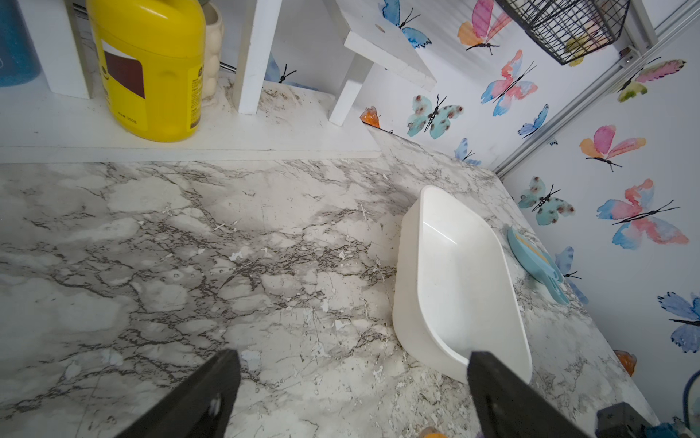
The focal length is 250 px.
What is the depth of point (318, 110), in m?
0.417
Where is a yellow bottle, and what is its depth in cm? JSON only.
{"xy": [147, 34], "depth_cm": 17.2}
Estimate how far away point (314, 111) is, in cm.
41.1
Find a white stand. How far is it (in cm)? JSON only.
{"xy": [249, 96], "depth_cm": 30.8}
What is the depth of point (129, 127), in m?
0.221
